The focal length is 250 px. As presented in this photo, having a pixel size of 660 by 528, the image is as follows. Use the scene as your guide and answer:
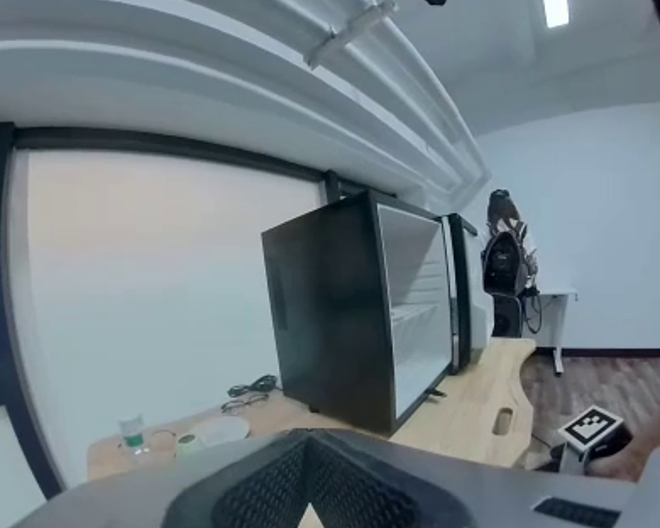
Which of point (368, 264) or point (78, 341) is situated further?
point (78, 341)

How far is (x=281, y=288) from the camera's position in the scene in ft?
2.05

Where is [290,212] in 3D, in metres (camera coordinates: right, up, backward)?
(-0.218, 0.291, -1.421)

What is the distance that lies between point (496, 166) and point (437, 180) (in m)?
0.80

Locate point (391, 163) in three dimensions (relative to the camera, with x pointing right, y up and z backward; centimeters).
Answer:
(45.1, 73.6, -183.9)

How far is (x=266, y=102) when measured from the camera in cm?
101.0

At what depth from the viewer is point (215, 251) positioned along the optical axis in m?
1.06

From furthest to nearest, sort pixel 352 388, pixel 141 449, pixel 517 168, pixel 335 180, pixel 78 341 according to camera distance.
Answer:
pixel 517 168 → pixel 335 180 → pixel 78 341 → pixel 352 388 → pixel 141 449

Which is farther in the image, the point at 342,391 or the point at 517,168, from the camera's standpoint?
the point at 517,168

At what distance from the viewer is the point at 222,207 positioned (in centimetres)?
111.6

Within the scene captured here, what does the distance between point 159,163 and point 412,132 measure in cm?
165.3

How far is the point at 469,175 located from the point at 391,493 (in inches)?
125.23

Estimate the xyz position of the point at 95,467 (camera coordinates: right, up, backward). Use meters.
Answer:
(-0.491, -0.415, -0.301)

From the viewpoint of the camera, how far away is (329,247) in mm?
518

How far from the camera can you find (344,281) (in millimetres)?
497

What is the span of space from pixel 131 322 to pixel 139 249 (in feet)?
0.92

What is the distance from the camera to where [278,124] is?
1.09m

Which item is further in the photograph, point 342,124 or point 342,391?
point 342,124

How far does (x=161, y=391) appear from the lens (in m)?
0.78

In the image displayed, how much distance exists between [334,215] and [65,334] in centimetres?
94.8

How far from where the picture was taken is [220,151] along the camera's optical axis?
43.98 inches

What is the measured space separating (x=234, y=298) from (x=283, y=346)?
0.55m

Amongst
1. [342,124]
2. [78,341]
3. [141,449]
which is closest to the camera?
[141,449]
